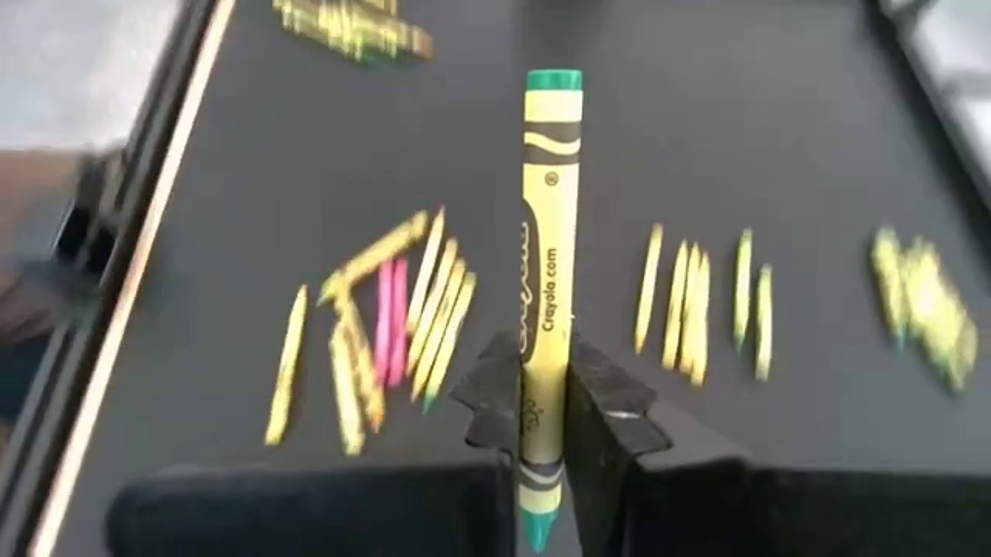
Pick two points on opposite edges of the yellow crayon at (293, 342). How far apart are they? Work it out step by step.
Actual span ~ 10.4 cm
Opposite edges: (273, 444), (305, 286)
Span in pixels = sqrt((305 - 273)**2 + (444 - 286)**2) = 161 px
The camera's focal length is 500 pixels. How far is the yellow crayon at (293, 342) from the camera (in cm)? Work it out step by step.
Distance = focal length * actual span / span in pixels = 500 * 10.4 / 161 = 32.3 cm
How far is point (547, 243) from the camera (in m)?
0.09
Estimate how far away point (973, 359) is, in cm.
39.8
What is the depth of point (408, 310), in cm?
34.8
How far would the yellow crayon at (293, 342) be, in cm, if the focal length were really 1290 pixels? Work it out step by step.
Distance = focal length * actual span / span in pixels = 1290 * 10.4 / 161 = 83.3 cm
